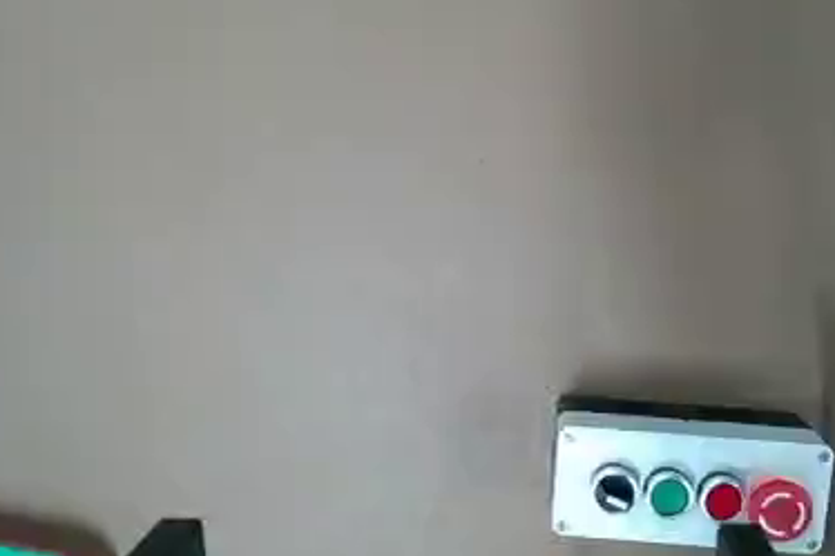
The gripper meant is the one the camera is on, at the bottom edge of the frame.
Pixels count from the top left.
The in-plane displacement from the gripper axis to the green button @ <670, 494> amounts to 10 centimeters to the right and 14 centimeters down.
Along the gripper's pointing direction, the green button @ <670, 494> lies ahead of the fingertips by 36 centimeters.
